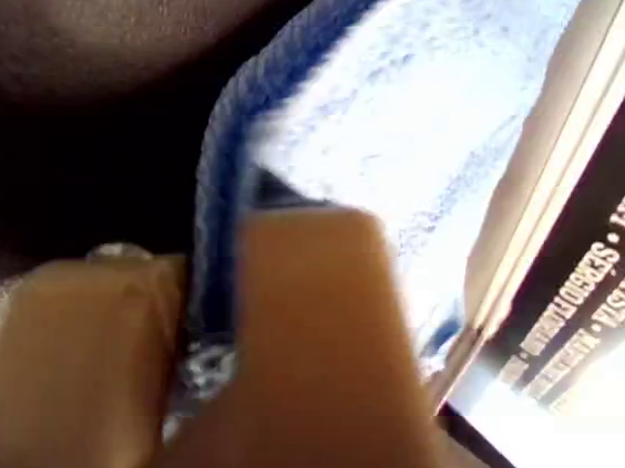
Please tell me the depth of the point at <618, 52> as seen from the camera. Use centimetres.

33.6 cm.

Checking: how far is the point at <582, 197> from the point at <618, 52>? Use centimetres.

24.4 cm.

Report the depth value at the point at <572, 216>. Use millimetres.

585 mm.

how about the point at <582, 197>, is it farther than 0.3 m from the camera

Yes.

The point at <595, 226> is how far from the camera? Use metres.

0.572 m.

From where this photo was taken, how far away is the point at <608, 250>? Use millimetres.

585 mm.

